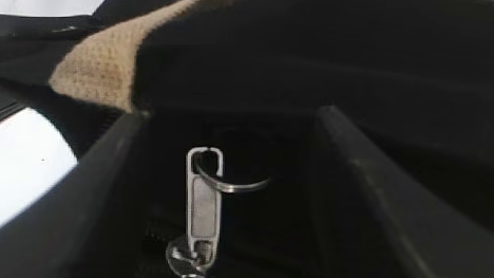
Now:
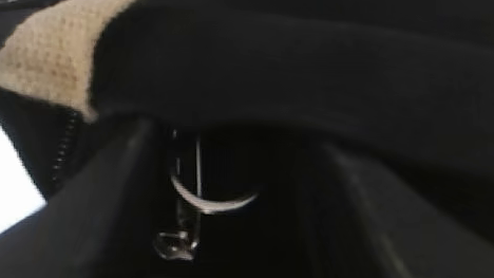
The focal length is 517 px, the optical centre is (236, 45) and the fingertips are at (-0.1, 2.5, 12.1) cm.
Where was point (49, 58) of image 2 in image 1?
[99, 66]
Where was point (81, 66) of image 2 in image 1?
[126, 69]
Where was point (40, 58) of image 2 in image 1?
[92, 66]
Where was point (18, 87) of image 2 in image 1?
[73, 89]
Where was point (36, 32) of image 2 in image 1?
[90, 46]
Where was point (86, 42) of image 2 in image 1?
[130, 48]
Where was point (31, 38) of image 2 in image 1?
[85, 52]
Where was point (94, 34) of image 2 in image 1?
[137, 41]
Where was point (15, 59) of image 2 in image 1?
[72, 68]
